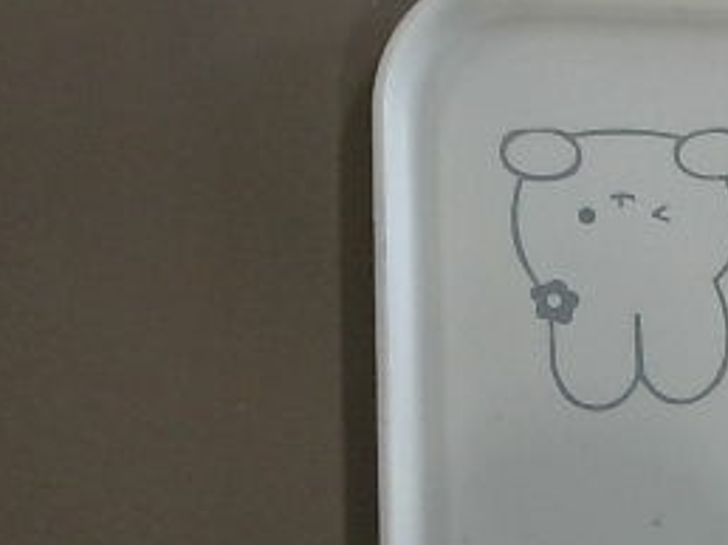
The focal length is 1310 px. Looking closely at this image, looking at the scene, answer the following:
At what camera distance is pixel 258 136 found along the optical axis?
11.57 inches

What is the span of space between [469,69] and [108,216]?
8.4cm

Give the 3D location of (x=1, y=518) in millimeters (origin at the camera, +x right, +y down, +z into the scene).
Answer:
(-71, 48, 284)

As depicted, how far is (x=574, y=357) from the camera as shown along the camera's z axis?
292 mm

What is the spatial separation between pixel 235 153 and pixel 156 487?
0.234ft

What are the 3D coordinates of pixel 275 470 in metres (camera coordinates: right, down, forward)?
(-0.018, 0.041, 0.287)

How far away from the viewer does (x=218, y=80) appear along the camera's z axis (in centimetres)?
29.5

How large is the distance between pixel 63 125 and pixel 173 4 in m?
0.035

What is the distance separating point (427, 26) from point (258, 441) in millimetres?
96

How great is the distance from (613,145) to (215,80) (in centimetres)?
9.0

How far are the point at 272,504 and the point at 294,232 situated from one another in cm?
5.7

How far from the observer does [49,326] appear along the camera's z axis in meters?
0.288

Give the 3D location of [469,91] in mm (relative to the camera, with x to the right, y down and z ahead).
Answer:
(24, -41, 296)

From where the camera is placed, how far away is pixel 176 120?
0.962 feet

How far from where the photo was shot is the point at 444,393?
11.40 inches

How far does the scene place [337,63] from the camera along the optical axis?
297 millimetres

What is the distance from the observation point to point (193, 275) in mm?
290

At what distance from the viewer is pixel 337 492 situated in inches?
11.33
